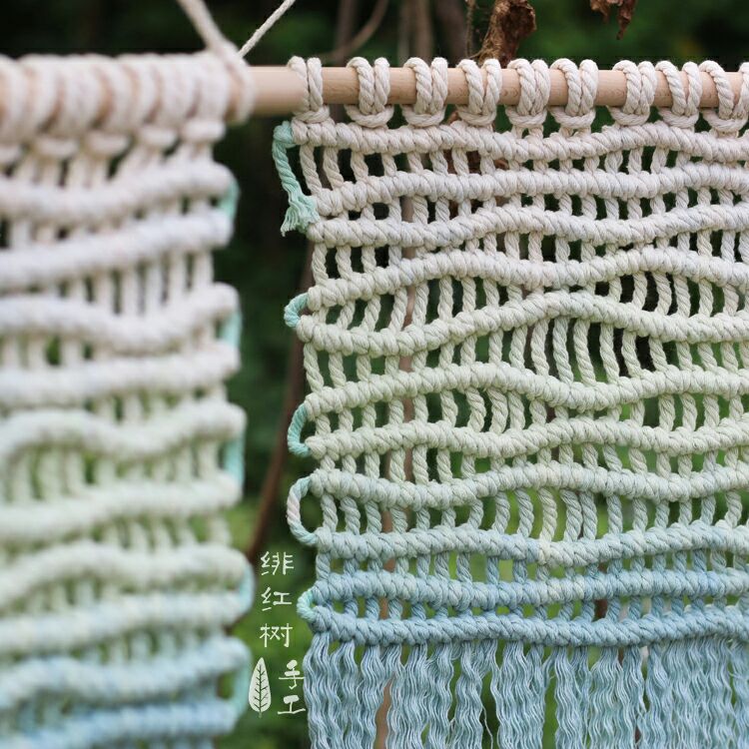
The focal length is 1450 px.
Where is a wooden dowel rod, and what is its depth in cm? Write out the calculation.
Position in the image: (403, 87)
Opposite edges: (256, 87), (739, 87)
Span in pixels = 739 - 256 = 483 px
True span: about 13.7 cm
Distance from the camera = focal length * true span / span in pixels = 1450 * 13.7 / 483 = 41.1 cm
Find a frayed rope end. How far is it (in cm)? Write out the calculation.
Position in the image: (292, 184)
Opposite edges: (279, 125), (303, 231)
Span in pixels = sqrt((303 - 279)^2 + (231 - 125)^2) = 109 px
True span: about 3.1 cm
Distance from the camera = focal length * true span / span in pixels = 1450 * 3.1 / 109 = 41.2 cm
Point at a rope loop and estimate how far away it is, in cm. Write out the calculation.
Position in the image: (577, 94)
Opposite edges: (575, 129), (583, 60)
Span in pixels = sqrt((583 - 575)^2 + (129 - 60)^2) = 69 px
True span: about 2.0 cm
Distance from the camera = focal length * true span / span in pixels = 1450 * 2.0 / 69 = 42.0 cm
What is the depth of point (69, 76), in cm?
35.3
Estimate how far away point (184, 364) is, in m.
0.370
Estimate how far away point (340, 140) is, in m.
0.409
